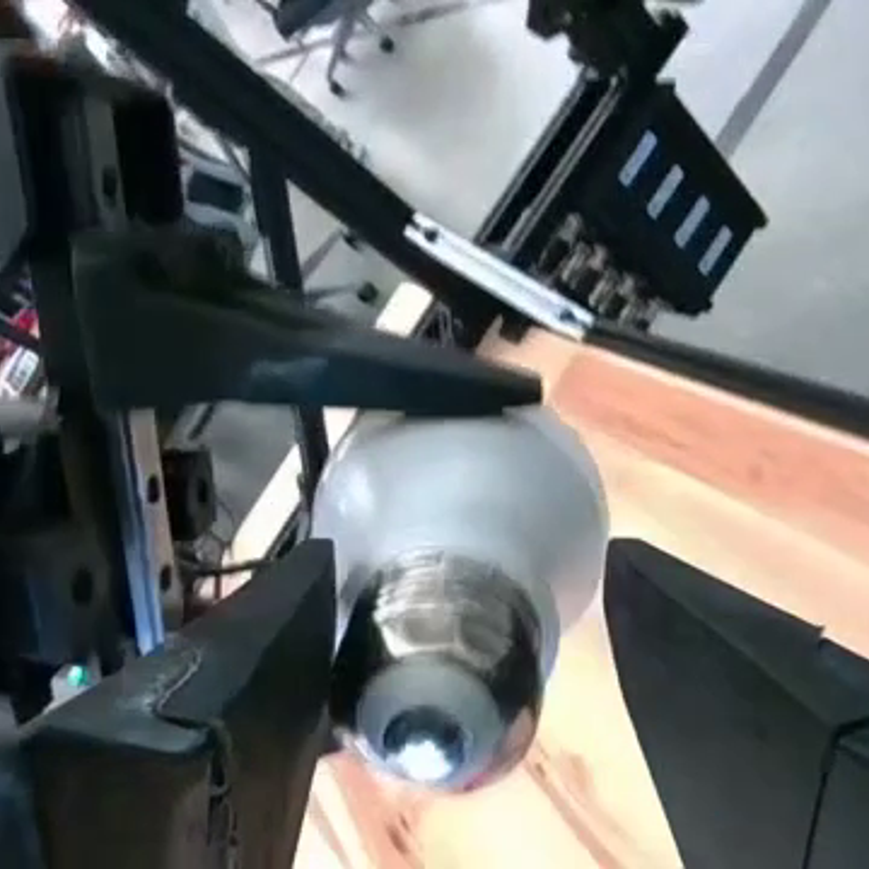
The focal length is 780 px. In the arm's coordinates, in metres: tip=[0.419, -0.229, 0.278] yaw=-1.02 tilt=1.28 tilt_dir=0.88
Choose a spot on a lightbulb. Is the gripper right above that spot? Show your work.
Lightbulb: at (462, 517)
Going straight down, the gripper lands at: (482, 577)
Offset right in the image ~ -0.004 m
Offset up in the image ~ 0.013 m
Image right, in the arm's axes = (cos(yaw), sin(yaw)) = (cos(-1.02), sin(-1.02)) = (0.523, -0.852)
Image up, in the arm's axes = (-sin(yaw), cos(yaw)) = (0.852, 0.523)
Move = offset right * image right + offset up * image up = -0.004 * (0.523, -0.852) + 0.013 * (0.852, 0.523) = (0.009, 0.010) m
New position = tip + move = (0.419, -0.229) + (0.009, 0.010) = (0.428, -0.219) m
Distance to move = sqrt(0.009**2 + 0.010**2) = 0.013 m
Lined up (within 0.02 m)? 0.013 < 0.02, so yes
